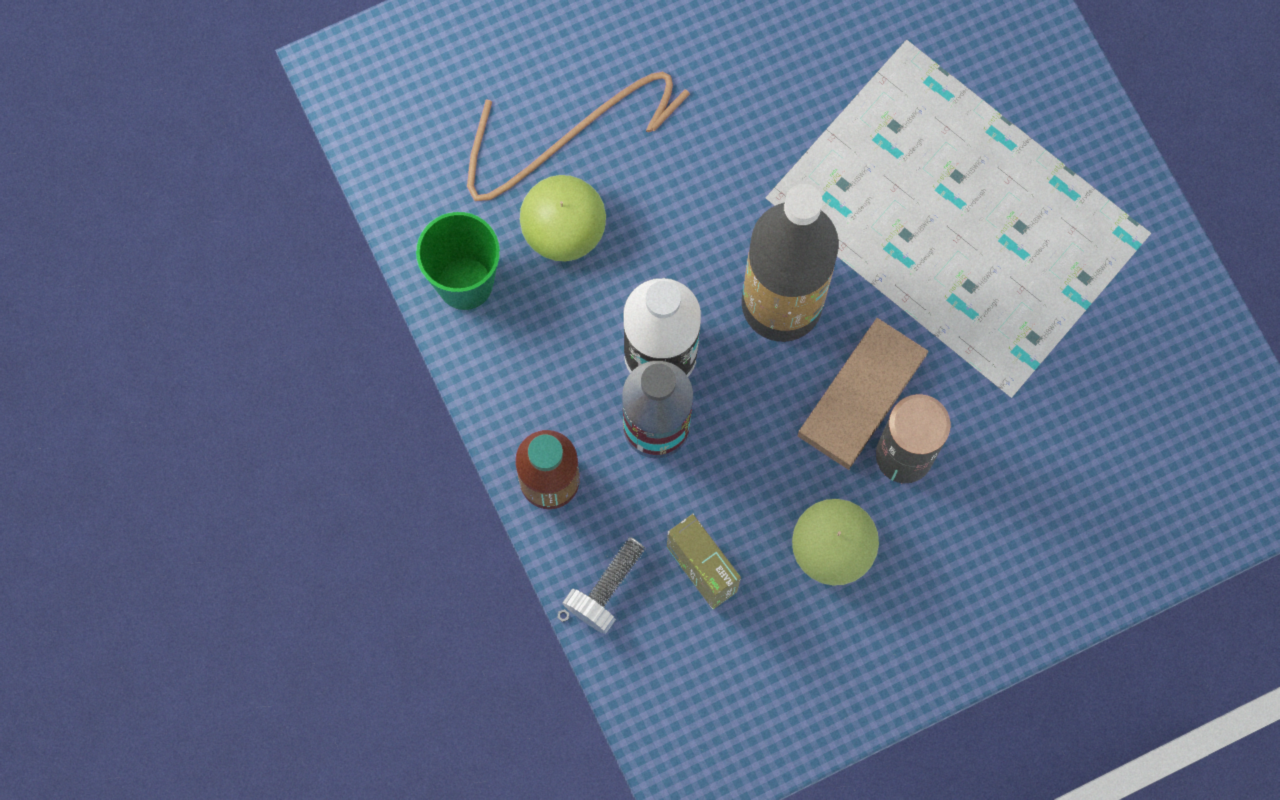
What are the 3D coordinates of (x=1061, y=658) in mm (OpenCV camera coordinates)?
(380, 233, 2254)

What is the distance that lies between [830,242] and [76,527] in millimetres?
1436

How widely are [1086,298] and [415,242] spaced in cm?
63.0

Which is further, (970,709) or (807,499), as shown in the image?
(970,709)

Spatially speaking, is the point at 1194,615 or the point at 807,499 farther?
the point at 1194,615

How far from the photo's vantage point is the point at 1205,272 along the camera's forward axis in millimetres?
2340

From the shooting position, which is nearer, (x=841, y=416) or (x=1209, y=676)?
(x=841, y=416)

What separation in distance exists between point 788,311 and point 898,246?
178mm

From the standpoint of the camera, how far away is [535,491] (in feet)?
7.263

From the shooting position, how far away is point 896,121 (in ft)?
7.788

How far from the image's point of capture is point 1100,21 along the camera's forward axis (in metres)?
3.388

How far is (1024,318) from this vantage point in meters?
2.328

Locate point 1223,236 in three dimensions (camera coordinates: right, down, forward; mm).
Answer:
(775, -217, 3317)

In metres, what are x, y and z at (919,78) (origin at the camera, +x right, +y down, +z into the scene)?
(0.267, -0.307, 2.384)

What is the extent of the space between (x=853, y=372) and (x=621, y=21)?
41.3 cm

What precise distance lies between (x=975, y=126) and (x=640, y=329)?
0.425 meters

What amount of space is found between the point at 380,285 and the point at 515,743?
2.065 feet

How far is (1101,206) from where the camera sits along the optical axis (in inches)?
92.69

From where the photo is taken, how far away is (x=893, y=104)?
2378 mm

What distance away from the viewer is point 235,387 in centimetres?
326.3

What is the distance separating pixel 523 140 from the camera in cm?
236.8
